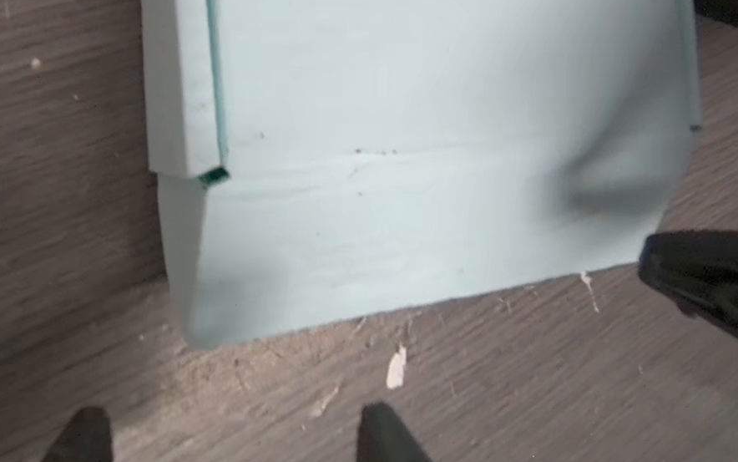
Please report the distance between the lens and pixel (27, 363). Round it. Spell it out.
Twelve centimetres.

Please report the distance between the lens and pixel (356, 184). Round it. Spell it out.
Twelve centimetres.

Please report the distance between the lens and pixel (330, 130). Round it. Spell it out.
Twelve centimetres.

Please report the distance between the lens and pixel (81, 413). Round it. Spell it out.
Nine centimetres.

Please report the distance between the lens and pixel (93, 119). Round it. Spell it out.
Twelve centimetres.

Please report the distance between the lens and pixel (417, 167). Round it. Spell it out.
Thirteen centimetres.

